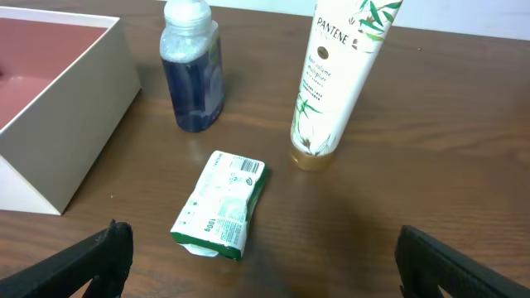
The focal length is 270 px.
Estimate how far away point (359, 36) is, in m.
0.167
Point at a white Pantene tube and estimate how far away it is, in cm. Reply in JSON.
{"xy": [352, 21], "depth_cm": 16.5}
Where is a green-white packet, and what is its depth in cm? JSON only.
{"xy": [210, 227], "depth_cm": 19.7}
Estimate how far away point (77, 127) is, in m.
0.238
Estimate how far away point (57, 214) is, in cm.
22.9
